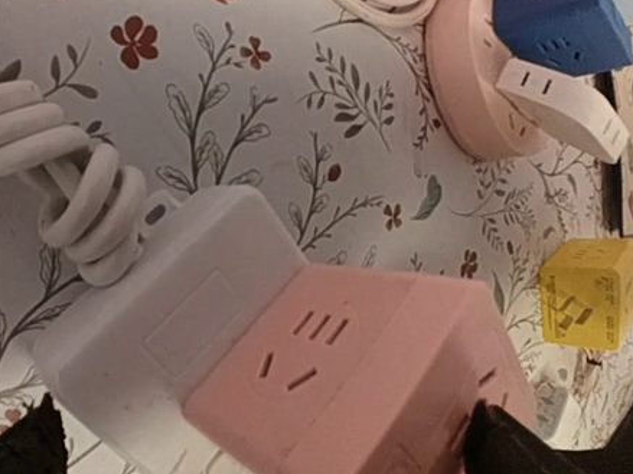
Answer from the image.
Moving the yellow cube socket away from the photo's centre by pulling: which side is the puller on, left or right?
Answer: right
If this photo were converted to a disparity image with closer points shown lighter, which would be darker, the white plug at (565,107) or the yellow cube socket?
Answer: the yellow cube socket
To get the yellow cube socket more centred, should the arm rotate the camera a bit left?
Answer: no
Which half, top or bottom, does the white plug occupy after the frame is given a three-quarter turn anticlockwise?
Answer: bottom
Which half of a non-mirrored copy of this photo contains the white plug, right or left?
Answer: right
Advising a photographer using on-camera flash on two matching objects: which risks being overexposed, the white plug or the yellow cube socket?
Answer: the white plug
